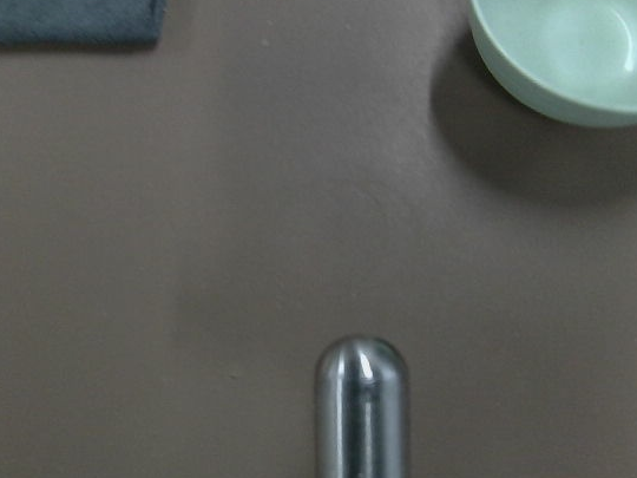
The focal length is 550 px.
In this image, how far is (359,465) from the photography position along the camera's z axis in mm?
133

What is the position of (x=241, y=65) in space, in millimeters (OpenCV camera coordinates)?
(-43, -95, 303)

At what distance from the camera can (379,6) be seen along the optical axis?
1.002 ft

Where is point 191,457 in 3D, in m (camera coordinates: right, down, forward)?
(-0.060, 0.104, 0.256)

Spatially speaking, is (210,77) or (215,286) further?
(210,77)

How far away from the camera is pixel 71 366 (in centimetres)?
27.0

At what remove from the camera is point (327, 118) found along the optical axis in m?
0.29

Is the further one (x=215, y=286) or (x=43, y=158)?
(x=43, y=158)

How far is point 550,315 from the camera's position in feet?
0.85

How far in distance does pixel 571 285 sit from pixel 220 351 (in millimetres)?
173

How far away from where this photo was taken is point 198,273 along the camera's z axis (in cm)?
27.7

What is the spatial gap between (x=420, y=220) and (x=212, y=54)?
0.15 m

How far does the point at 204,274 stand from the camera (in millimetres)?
276

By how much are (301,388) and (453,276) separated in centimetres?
9.2

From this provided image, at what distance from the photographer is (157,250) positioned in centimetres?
28.1

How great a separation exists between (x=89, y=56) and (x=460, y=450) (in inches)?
11.27

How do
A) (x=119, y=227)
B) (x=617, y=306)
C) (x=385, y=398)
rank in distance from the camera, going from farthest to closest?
1. (x=119, y=227)
2. (x=617, y=306)
3. (x=385, y=398)

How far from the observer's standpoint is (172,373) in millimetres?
266

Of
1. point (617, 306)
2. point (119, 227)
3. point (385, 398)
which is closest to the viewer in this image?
point (385, 398)

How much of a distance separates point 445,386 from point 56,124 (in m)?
0.25

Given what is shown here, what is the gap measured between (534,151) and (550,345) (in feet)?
0.32

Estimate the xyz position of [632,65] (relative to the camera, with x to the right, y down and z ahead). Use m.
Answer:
(0.161, -0.089, 0.283)

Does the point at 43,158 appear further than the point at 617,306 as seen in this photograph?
Yes
